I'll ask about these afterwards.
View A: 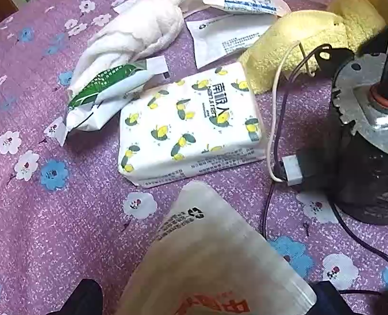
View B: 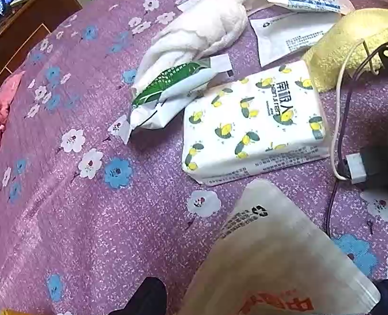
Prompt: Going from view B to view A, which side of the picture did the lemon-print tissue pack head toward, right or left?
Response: left

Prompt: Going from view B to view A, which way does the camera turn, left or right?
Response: right

